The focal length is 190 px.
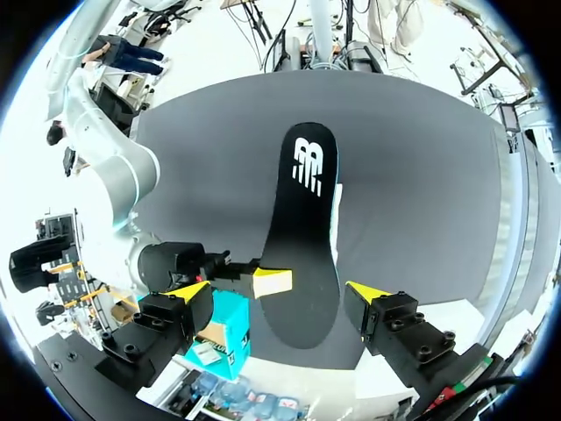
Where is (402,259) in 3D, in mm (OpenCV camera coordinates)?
(329, 117, 404)

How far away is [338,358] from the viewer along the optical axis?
1.552 ft

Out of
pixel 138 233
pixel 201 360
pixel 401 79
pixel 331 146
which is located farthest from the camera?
pixel 201 360

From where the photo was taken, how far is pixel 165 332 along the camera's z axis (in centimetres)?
5.0

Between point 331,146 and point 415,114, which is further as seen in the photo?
point 415,114

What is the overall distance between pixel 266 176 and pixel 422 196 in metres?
0.418

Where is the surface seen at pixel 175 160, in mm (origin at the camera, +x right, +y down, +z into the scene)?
(-355, -189, 547)

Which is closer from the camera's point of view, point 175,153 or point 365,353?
point 365,353

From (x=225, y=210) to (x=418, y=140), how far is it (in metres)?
0.575

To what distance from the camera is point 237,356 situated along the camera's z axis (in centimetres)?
44.7

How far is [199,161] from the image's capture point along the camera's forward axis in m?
0.522

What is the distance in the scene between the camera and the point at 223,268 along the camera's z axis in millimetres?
202

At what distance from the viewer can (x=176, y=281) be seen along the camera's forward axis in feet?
0.512

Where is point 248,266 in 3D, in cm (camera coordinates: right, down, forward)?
(-3.3, 5.5, 19.3)

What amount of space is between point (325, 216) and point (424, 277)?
1.538ft

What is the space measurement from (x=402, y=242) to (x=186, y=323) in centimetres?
49.4

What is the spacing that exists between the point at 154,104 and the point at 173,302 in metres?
2.463

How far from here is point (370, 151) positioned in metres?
0.400

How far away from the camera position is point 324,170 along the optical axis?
17.1cm

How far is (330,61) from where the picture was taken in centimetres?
73.9

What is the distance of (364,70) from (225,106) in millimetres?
808

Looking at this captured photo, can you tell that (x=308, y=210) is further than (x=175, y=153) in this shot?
No

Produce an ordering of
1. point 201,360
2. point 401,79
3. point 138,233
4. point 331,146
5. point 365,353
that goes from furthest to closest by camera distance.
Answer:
point 201,360 → point 365,353 → point 401,79 → point 138,233 → point 331,146
